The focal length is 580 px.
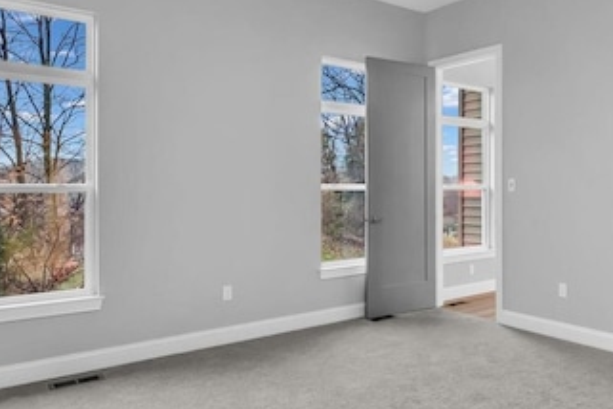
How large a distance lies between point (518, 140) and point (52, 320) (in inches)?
141

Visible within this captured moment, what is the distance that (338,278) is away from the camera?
17.1 ft

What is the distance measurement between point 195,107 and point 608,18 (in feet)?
10.2

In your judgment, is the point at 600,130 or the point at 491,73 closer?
the point at 600,130

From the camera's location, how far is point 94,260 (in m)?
4.22

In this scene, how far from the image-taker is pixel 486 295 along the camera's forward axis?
6.12 metres

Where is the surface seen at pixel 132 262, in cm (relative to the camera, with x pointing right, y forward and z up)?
(-113, 431, -39)

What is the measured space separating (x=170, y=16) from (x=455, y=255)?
3.68 meters

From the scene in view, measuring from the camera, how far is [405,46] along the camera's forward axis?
18.3 ft

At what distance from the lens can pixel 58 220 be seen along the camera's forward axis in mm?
4187

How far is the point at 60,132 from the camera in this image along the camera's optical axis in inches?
164

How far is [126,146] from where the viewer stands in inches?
168

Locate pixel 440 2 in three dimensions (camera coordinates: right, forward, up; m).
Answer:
(1.27, 5.32, 1.92)

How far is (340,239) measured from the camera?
534 centimetres

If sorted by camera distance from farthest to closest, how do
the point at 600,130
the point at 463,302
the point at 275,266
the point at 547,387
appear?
the point at 463,302
the point at 275,266
the point at 600,130
the point at 547,387

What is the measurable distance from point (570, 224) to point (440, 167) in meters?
1.64

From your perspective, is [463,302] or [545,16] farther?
[463,302]

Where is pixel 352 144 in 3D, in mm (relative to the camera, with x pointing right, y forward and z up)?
(447, 5405, 562)

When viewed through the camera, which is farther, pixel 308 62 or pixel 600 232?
pixel 308 62

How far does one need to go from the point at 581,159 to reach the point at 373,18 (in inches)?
93.2

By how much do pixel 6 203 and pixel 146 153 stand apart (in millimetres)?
847

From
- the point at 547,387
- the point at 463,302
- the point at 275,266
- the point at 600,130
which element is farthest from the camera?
the point at 463,302

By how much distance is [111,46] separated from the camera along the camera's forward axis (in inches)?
165
